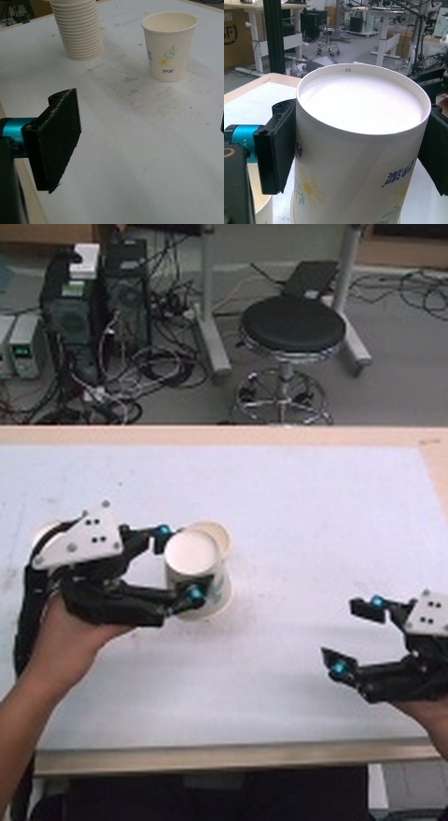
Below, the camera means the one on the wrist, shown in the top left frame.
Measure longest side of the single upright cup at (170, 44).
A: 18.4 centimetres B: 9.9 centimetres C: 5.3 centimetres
B
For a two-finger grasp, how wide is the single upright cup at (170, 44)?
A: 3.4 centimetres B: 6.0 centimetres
B
